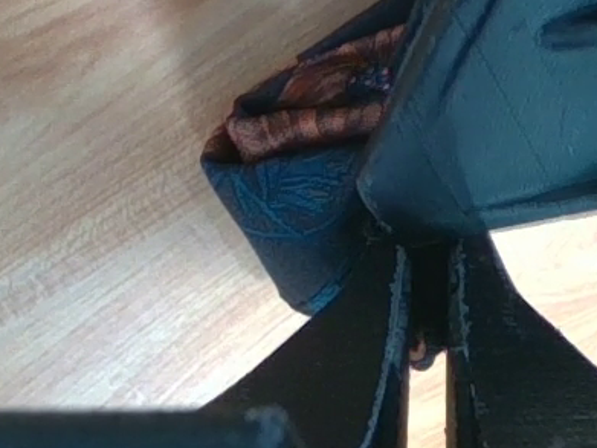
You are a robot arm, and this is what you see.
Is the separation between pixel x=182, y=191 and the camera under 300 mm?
Yes
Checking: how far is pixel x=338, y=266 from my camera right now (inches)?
About 5.7 in.
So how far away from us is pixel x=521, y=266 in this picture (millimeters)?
Around 191 mm.
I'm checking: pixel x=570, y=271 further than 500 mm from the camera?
No
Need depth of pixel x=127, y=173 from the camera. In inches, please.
The depth is 5.8 in.
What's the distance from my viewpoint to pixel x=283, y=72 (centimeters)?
Depth: 14.7 cm.
